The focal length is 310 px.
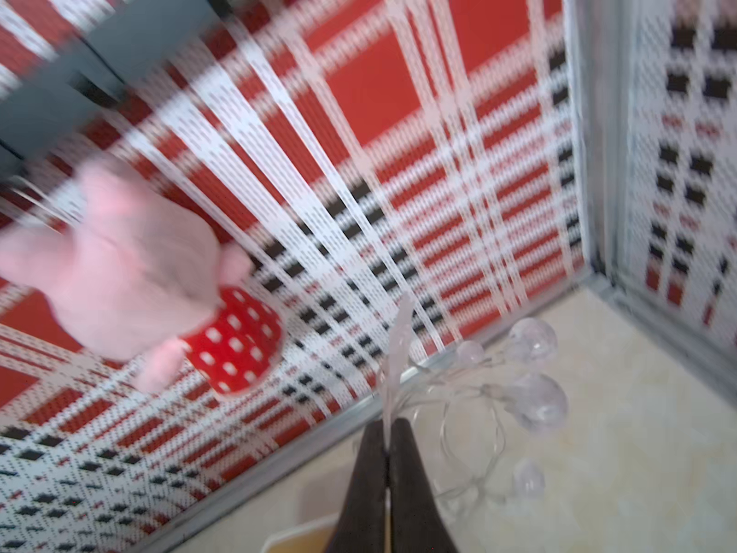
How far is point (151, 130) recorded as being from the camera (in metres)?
0.252

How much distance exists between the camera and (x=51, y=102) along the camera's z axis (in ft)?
0.650

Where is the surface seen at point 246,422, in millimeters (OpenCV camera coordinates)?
(-193, 216, 508)

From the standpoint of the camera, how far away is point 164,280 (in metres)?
0.225

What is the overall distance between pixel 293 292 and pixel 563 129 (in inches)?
14.24

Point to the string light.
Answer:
(537,402)

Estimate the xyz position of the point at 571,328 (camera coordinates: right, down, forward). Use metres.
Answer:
(0.266, 0.063, 0.391)

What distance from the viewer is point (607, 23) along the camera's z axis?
0.848 ft

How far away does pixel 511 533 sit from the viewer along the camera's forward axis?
306 mm

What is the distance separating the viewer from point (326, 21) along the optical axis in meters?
0.239

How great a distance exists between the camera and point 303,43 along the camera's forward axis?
0.800 ft

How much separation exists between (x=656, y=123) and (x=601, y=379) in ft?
0.845

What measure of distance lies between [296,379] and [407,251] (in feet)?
0.844

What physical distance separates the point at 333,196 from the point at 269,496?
1.406 feet

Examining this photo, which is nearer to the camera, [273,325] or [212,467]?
[273,325]

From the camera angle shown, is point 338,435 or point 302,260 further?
point 338,435

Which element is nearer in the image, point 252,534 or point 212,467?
point 252,534

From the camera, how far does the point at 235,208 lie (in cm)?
30.5
